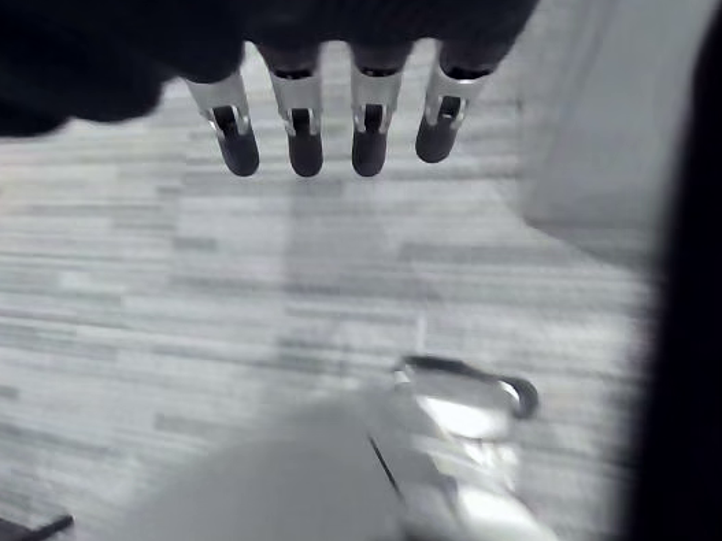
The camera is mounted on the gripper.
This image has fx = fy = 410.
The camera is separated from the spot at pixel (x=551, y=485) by 59.1 centimeters.
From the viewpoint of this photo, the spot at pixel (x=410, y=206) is 68.0 centimeters away.
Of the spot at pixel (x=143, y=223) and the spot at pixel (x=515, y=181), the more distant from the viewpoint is the spot at pixel (x=143, y=223).
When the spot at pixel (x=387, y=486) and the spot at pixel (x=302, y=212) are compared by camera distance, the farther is the spot at pixel (x=302, y=212).
